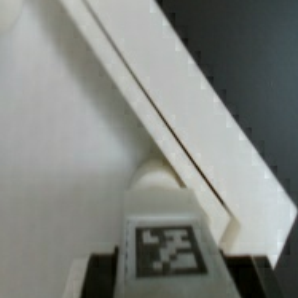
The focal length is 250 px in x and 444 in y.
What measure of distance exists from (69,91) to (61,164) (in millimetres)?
24

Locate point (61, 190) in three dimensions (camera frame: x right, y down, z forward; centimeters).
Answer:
(-5.0, 1.3, 14.5)

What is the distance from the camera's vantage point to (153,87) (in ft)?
0.378

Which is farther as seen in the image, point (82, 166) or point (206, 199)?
point (82, 166)

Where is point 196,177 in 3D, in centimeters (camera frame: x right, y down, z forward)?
(2.3, 0.8, 11.9)

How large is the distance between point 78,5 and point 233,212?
0.090 m

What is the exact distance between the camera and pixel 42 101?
0.142 m

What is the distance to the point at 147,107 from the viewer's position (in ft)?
0.384

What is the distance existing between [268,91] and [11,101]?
0.145m

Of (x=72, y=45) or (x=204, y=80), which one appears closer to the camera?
(x=204, y=80)

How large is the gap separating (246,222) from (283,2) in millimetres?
76

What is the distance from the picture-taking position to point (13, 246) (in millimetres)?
146

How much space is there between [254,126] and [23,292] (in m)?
0.144

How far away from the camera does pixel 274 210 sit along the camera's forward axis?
12.0 centimetres

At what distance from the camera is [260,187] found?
119 millimetres

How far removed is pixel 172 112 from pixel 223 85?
1.73 inches

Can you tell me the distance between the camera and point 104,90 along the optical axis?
14.1 centimetres

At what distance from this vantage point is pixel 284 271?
14.9cm

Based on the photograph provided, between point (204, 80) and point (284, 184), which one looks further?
point (284, 184)

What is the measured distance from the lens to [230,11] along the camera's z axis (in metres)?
0.142

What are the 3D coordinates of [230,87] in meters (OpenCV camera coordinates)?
(0.047, -0.020, 0.144)
